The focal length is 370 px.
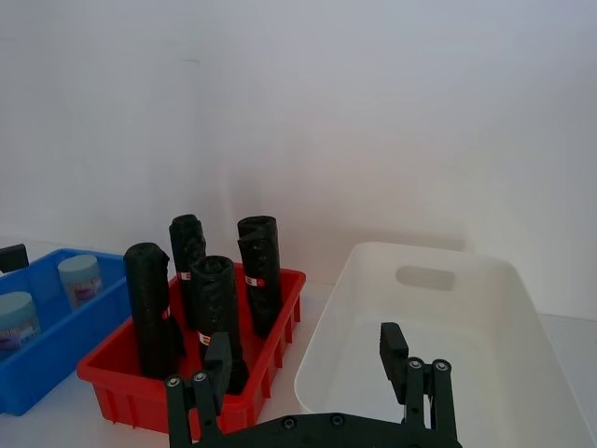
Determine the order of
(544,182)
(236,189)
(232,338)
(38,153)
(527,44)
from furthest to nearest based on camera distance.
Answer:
(38,153), (236,189), (544,182), (527,44), (232,338)

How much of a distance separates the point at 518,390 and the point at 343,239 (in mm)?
302

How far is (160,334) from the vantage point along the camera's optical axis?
39.1 centimetres

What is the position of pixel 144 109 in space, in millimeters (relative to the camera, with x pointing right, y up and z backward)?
(-247, 186, -591)

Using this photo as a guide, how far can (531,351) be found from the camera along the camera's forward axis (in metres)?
0.340

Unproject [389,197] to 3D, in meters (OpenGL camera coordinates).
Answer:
(0.134, 0.039, -0.534)

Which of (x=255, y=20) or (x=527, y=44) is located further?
(x=255, y=20)

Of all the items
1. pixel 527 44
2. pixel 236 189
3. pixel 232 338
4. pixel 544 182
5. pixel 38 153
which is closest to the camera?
pixel 232 338

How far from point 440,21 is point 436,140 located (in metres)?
0.140

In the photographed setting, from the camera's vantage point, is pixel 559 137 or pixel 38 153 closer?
pixel 559 137

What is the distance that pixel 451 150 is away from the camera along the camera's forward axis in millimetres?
484

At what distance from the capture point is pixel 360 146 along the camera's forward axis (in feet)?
1.698

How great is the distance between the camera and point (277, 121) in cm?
53.8

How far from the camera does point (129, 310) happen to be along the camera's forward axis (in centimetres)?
51.7

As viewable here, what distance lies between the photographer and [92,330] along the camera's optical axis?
1.494 feet

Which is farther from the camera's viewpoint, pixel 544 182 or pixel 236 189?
pixel 236 189

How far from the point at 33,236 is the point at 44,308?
31.5 cm

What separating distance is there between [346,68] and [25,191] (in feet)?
2.218

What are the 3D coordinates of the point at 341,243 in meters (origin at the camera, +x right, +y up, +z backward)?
(0.072, -0.030, -0.586)

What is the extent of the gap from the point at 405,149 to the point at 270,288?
0.260 metres

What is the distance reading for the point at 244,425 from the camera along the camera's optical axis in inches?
12.98

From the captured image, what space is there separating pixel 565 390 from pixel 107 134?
69.3cm

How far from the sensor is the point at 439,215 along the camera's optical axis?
1.713 ft
